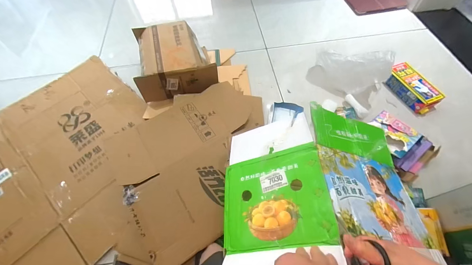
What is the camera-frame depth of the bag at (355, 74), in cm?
80.9
